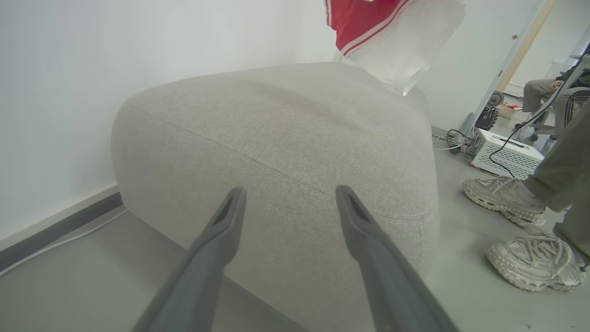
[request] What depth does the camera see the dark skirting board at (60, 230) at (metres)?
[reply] Roughly 0.490 metres.
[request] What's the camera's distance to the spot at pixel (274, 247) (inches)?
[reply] Roughly 11.6 inches.
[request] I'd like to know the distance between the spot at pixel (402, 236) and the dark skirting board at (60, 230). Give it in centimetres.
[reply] Roughly 70.9 centimetres.
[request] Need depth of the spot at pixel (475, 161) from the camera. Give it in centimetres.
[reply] Roughly 116.4 centimetres.
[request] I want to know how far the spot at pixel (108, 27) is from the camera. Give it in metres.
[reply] Roughly 0.424 metres.
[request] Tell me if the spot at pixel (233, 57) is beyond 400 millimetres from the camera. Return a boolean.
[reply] True
